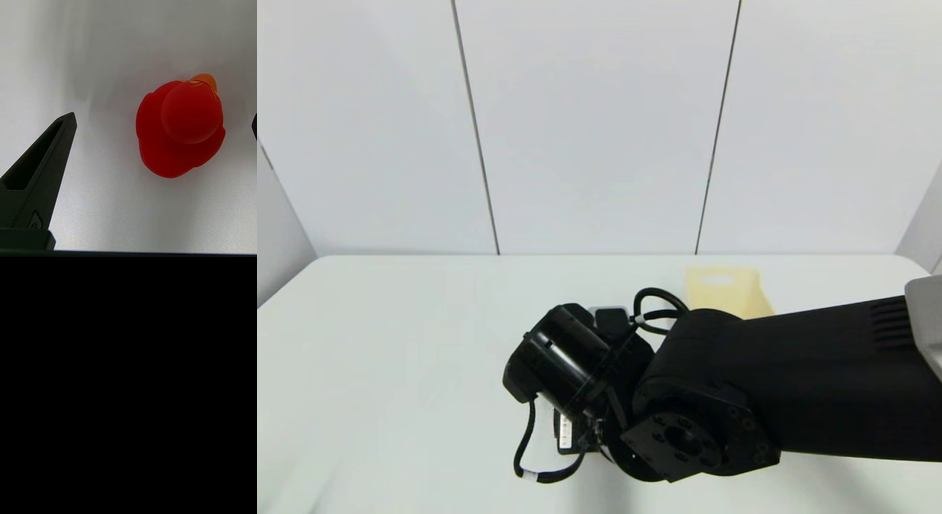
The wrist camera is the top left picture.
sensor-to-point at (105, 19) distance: 6.5in
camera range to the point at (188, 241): 6.4in
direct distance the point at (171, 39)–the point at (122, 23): 1.5in
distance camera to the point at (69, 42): 6.6in
